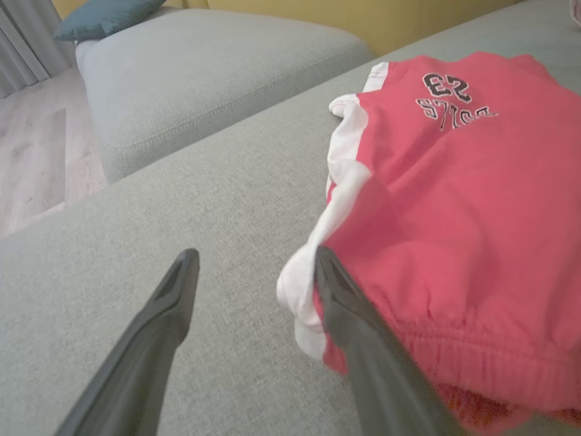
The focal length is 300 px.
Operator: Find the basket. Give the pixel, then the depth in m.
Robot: I can't see the basket here.
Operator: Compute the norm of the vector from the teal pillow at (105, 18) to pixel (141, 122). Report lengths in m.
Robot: About 1.117 m.
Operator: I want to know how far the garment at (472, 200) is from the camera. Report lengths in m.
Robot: About 0.145 m.
